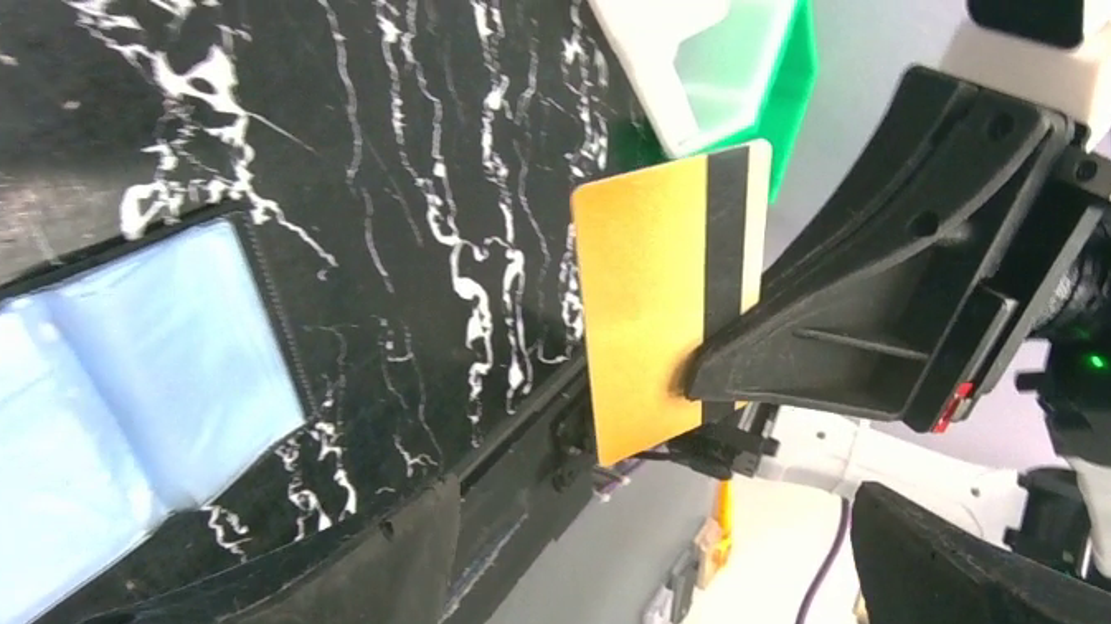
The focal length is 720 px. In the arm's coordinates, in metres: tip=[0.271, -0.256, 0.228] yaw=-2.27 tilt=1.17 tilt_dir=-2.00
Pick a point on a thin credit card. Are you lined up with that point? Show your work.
Thin credit card: pixel (667, 218)
Where the gripper would land, going straight down: (40, 301)
Error right in the image ≈ 0.051 m
Error up in the image ≈ 0.037 m
Image right, in the arm's axes = (cos(yaw), sin(yaw)) = (cos(-2.27), sin(-2.27)) = (-0.644, -0.765)
Image up, in the arm's axes = (-sin(yaw), cos(yaw)) = (0.765, -0.644)
Move = error right · image right + error up · image up = 0.051 · (-0.644, -0.765) + 0.037 · (0.765, -0.644) = (-0.005, -0.063) m
Target = tip + move = (0.271, -0.256) + (-0.005, -0.063) = (0.266, -0.319) m
Length of the move = √((-0.005)² + (-0.063)²) = 0.063 m
Lined up (within 0.02 m)? 0.063 ≥ 0.02, so no
